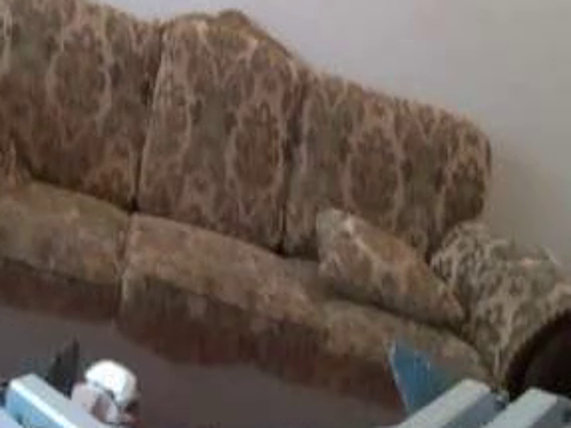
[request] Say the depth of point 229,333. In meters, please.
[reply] About 1.39 m.
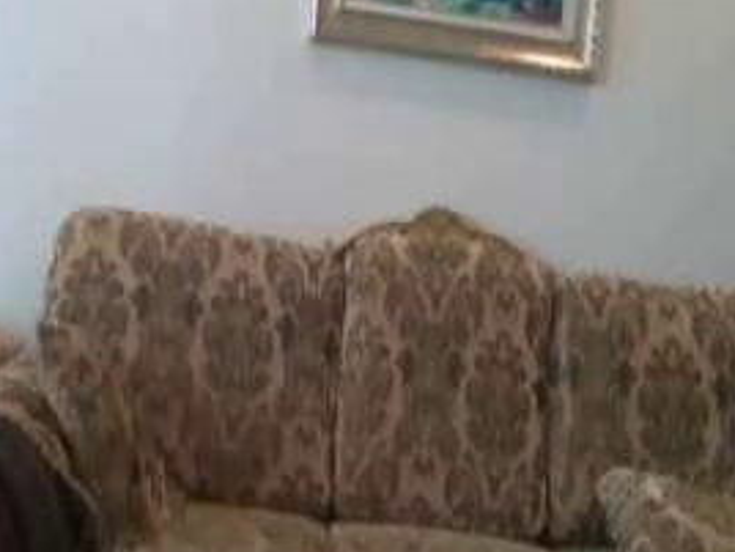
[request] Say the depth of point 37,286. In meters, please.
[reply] About 2.46 m.
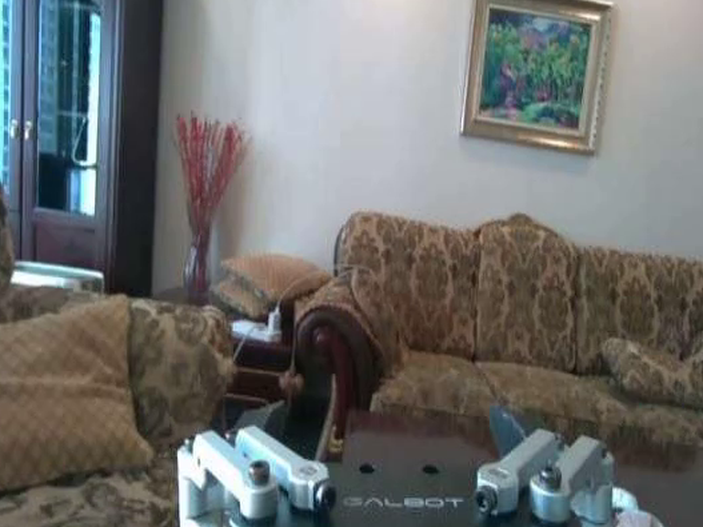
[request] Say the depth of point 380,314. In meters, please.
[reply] About 1.86 m.
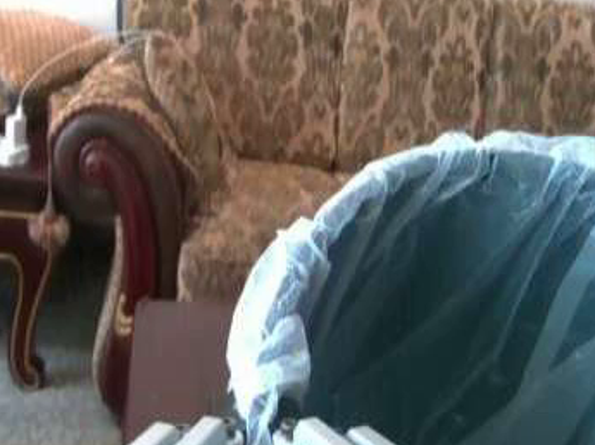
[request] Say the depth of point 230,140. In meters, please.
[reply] About 1.89 m.
